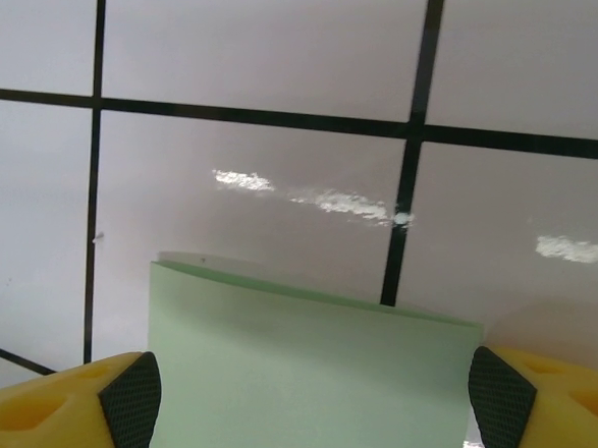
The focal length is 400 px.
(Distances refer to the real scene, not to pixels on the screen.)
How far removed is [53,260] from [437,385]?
133 mm

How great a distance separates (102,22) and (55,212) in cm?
6.5

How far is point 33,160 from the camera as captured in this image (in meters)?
0.14

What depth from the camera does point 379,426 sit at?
105 millimetres

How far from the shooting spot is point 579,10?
0.261 ft

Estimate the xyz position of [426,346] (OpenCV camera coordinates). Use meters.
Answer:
(0.031, 0.030, 0.098)

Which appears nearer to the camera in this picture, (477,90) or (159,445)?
(477,90)

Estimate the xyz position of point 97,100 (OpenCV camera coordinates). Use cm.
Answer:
(-6.4, -4.0, 12.9)

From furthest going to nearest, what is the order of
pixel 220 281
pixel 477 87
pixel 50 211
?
pixel 50 211 > pixel 220 281 > pixel 477 87

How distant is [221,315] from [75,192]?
0.07 meters

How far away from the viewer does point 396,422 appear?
0.339 ft

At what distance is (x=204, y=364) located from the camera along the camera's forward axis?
0.12 metres

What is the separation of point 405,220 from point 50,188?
0.12 m

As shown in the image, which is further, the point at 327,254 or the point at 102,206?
the point at 102,206

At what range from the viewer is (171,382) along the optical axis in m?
0.13

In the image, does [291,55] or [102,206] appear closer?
[291,55]

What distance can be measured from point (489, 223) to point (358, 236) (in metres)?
0.03

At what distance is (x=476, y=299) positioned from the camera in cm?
9.3

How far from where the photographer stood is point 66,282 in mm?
143

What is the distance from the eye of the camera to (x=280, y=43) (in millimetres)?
104

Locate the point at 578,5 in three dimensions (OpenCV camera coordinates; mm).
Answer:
(56, -44, 80)

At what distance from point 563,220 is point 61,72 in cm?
15.2

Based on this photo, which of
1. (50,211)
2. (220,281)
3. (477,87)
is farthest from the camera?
(50,211)
